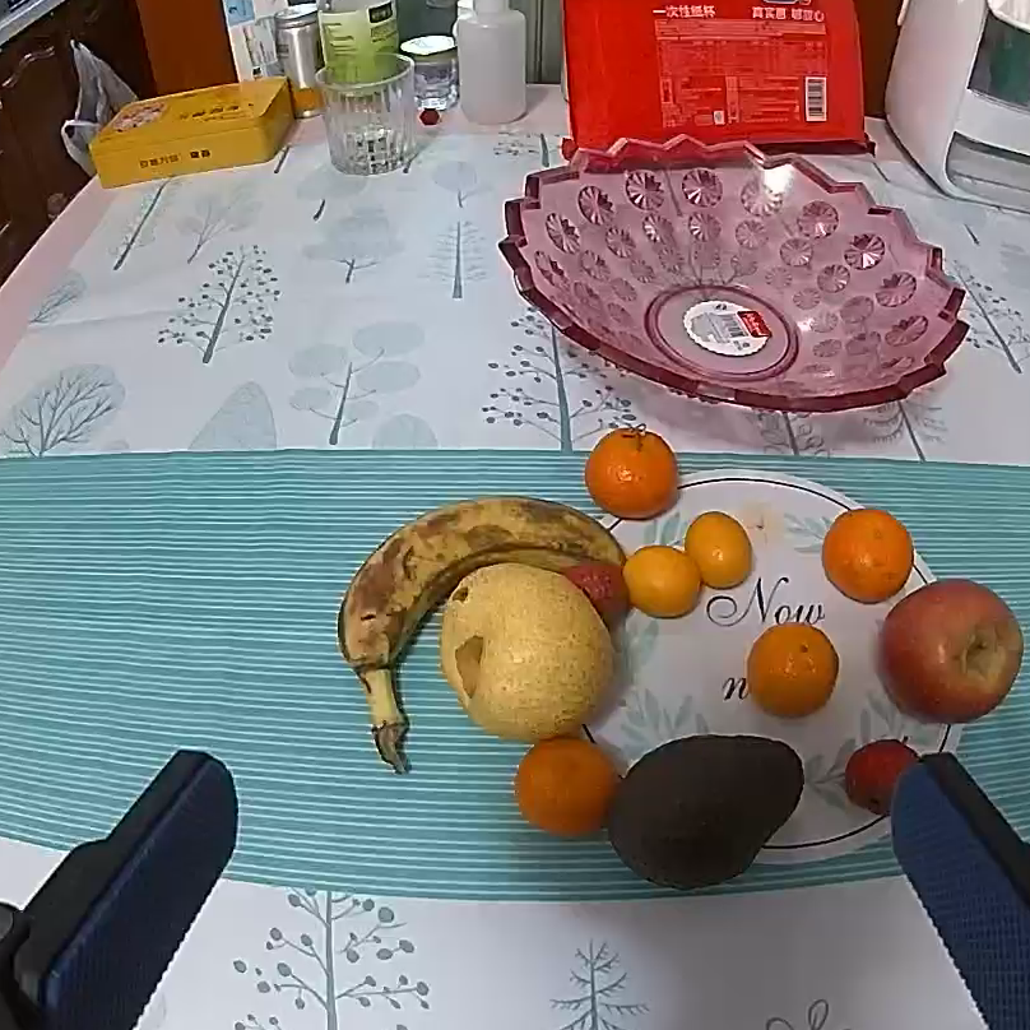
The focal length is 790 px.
Q: the pear how wide
[A] 14.3 cm
[B] 30.5 cm
[C] 6.7 cm
[D] 3.2 cm
A: C
Q: I'd like the distance from the camera to the desk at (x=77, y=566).
[A] 71.3 cm
[B] 266.9 cm
[C] 138.0 cm
[D] 36.9 cm
A: D
